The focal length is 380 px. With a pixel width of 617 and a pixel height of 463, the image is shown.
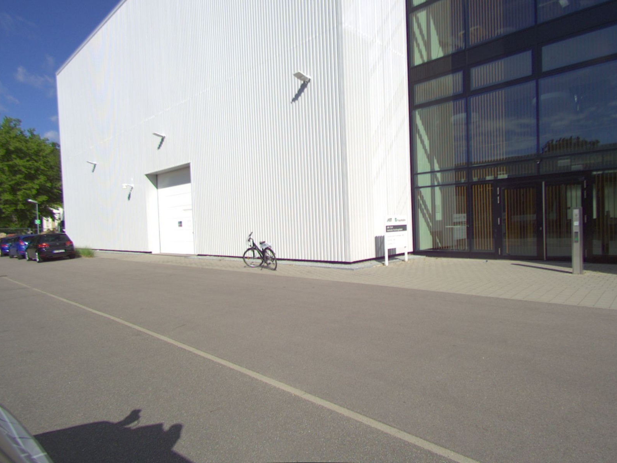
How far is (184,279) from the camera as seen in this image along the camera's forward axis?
36.5 feet

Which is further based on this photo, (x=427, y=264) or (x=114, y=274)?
(x=114, y=274)

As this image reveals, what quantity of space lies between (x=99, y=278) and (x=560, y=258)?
14.3 metres

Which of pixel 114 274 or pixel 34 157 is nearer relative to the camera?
pixel 114 274

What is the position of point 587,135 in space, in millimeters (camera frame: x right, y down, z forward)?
(7719, -2591, 10548)

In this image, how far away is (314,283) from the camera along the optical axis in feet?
29.5

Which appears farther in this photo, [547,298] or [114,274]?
[114,274]

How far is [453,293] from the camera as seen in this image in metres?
7.06

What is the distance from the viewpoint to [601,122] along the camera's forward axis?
10.4 meters

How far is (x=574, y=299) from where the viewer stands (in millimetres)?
6095

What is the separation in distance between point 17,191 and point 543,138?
52424 millimetres

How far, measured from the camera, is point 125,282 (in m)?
11.3

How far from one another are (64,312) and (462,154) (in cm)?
1213

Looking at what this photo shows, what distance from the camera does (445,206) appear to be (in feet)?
54.4

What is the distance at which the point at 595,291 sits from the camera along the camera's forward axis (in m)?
6.72

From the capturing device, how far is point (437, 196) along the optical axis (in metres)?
15.9

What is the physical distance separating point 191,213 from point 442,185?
11367 millimetres

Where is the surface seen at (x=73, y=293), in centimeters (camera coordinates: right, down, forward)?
(-601, 154, 995)

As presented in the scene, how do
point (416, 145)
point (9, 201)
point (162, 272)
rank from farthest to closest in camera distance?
point (9, 201) → point (416, 145) → point (162, 272)

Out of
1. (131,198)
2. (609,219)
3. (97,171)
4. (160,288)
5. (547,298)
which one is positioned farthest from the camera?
(97,171)

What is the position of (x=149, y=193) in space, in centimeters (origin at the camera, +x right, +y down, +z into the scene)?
(-895, -207, 2182)

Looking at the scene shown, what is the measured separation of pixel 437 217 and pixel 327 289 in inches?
366

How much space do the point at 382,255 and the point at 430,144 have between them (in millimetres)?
4304
